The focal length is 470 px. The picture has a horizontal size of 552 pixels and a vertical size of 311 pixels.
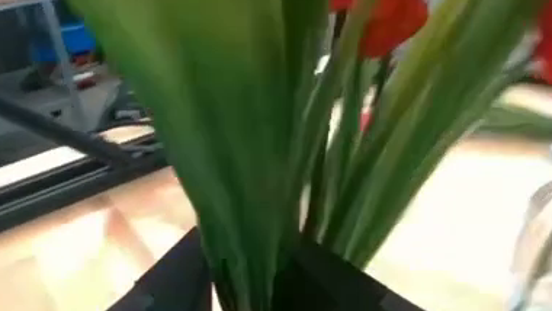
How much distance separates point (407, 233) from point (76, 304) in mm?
277

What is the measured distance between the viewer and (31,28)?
3.07 m

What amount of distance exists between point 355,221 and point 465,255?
313 mm

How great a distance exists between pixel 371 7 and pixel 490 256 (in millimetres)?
340

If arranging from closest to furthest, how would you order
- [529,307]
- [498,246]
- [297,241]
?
[297,241] → [529,307] → [498,246]

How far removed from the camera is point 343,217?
3.83 inches

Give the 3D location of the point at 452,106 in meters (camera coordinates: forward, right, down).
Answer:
(0.093, 0.032, -0.009)

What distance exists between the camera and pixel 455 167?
49.4 centimetres

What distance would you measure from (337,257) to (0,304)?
38.1cm

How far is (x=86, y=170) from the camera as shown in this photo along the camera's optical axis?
0.53m

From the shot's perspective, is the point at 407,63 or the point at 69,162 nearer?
the point at 407,63

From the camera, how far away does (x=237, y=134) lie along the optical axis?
0.08 m

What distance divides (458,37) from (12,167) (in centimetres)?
63.1

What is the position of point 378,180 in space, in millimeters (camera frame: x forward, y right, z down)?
(96, 19, 5)

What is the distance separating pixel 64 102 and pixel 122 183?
99.22 inches

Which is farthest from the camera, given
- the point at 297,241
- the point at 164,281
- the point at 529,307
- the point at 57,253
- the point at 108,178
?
the point at 108,178

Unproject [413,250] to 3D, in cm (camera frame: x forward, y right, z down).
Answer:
(38.6, 10.5, 7.4)

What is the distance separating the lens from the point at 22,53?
3174 mm

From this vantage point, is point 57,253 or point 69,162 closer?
point 57,253

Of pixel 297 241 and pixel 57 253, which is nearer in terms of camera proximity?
pixel 297 241

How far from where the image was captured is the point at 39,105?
107.37 inches

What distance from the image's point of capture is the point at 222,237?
84mm

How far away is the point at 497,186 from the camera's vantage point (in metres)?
0.46
